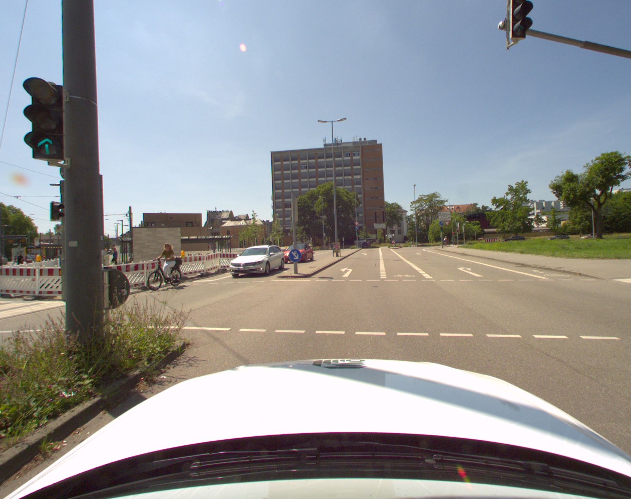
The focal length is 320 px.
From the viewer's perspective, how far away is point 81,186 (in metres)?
3.85

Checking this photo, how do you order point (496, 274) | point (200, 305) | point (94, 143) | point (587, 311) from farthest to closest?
point (496, 274) > point (200, 305) > point (587, 311) > point (94, 143)

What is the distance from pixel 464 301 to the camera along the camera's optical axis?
300 inches

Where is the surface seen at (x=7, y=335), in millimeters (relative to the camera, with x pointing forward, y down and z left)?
(6483, 1598, 5802)

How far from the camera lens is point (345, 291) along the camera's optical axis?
389 inches

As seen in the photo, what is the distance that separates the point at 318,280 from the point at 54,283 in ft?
40.5

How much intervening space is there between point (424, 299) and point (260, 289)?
17.6 feet

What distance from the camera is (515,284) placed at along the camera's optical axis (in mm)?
10238

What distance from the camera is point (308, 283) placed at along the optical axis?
11.8 meters

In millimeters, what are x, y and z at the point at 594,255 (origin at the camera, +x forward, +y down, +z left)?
(17254, 368, -15877)

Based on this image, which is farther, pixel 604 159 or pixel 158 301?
pixel 604 159

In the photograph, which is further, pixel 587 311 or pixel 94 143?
pixel 587 311

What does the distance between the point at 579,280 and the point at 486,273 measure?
10.9ft

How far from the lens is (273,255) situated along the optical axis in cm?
1712

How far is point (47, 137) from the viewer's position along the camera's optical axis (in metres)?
3.54

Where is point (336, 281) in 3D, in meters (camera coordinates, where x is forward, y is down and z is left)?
(12.39, 1.19, -0.82)

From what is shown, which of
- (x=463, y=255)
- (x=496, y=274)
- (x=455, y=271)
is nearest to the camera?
(x=496, y=274)

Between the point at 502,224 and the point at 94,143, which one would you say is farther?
the point at 502,224

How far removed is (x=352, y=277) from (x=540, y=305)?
7.33 m

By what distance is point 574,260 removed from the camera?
1663cm

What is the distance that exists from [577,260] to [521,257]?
13.0 feet

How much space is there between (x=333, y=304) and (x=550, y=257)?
17697 millimetres

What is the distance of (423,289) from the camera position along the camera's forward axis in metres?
9.62
